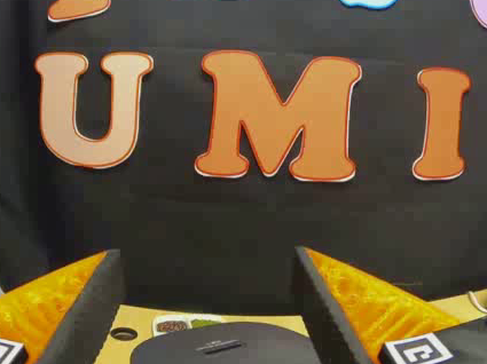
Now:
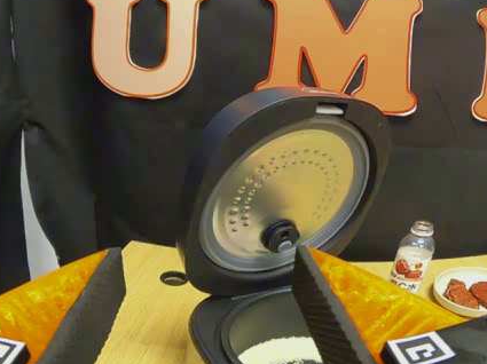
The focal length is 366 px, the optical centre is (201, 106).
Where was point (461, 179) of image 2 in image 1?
[404, 236]
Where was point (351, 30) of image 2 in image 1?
[289, 101]
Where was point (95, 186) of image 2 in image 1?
[47, 245]
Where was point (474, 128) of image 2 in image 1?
[415, 187]
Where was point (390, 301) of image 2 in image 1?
on the gripper
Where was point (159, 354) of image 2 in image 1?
out of view
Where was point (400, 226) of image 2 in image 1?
hidden
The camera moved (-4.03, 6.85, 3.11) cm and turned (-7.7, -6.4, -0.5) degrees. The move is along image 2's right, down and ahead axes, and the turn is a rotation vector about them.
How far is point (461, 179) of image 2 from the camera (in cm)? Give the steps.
In image 1: (404, 236)
Lens distortion: too large to triangulate
Depth: about 68.5 cm
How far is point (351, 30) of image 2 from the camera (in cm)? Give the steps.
In image 1: (289, 101)
Lens distortion: too large to triangulate
Depth: about 71.1 cm
